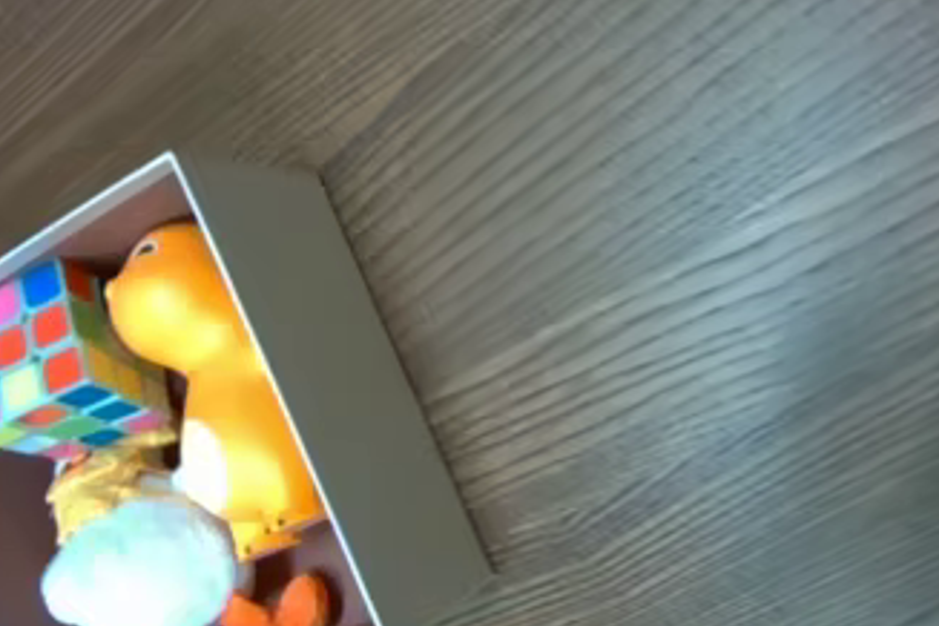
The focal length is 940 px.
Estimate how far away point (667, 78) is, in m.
0.359
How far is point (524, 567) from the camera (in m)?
0.399
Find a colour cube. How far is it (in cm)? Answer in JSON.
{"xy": [61, 394], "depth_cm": 36.2}
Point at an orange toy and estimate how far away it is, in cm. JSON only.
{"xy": [245, 478], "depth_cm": 34.9}
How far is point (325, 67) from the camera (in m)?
0.401
